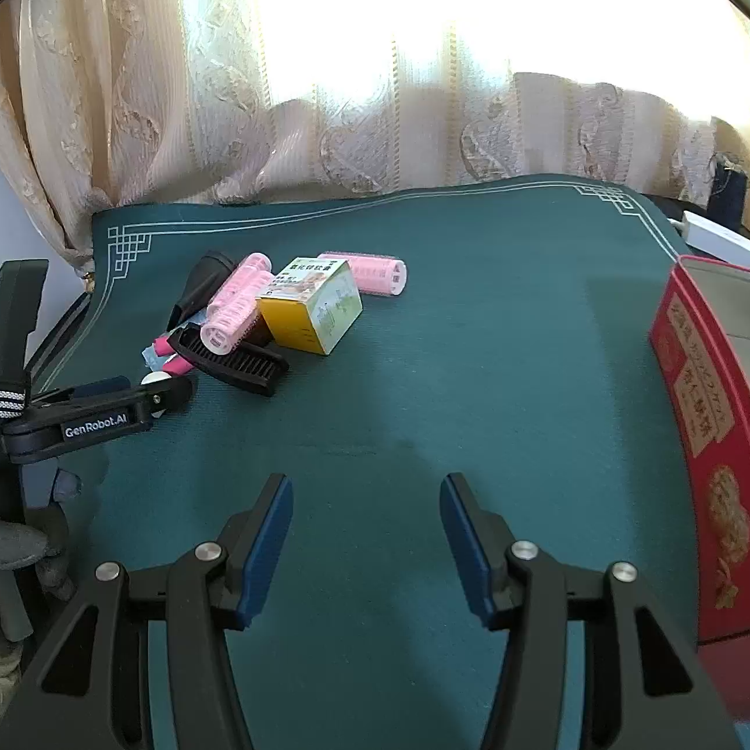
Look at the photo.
With an aperture of 5 cm, is the gripper too narrow for the yellow box at 312,302?
Yes

Going from the yellow box at 312,302 to the pink hair roller at 377,273, what are the camera-frame left/right, up/down and forward/back distances? I need it in cm. No need to be exact.
4 cm right, then 3 cm up, then 4 cm forward

